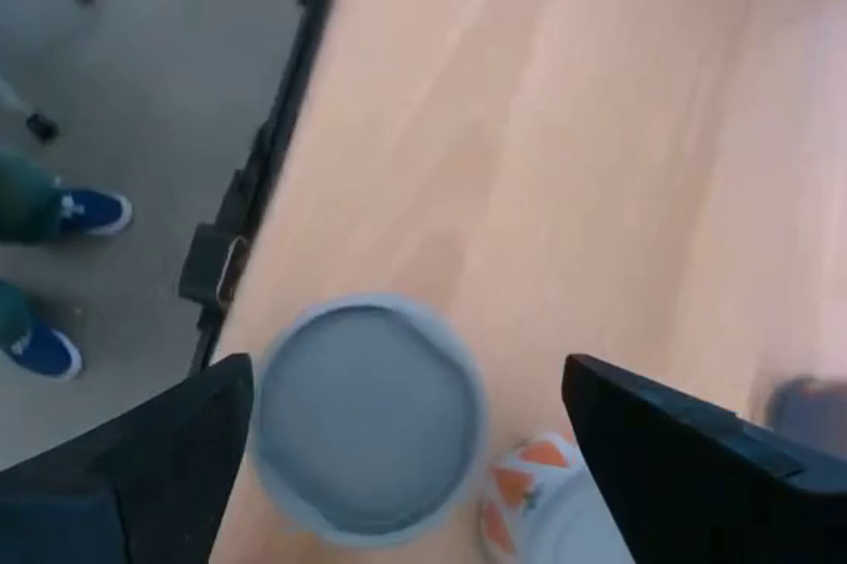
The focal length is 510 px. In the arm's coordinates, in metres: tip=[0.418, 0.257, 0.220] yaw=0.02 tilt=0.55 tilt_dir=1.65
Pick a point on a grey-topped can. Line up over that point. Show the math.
Grey-topped can: at (370, 415)
Going straight down, the gripper lands at: (408, 372)
Error right in the picture ≈ -0.011 m
Error up in the picture ≈ -0.011 m
Picture right, in the arm's axes = (cos(yaw), sin(yaw)) = (cos(0.02), sin(0.02)) = (1.000, 0.020)
Picture up, in the arm's axes = (-sin(yaw), cos(yaw)) = (-0.020, 1.000)
Move = error right · picture right + error up · picture up = -0.011 · (1.000, 0.020) + (-0.011) · (-0.020, 1.000) = (-0.011, -0.011) m
Goal = tip + move = (0.418, 0.257) + (-0.011, -0.011) = (0.407, 0.246) m
Distance to move = √((-0.011)² + (-0.011)²) = 0.016 m
Lined up to begin with (within 0.02 m)? 0.016 < 0.02, so yes
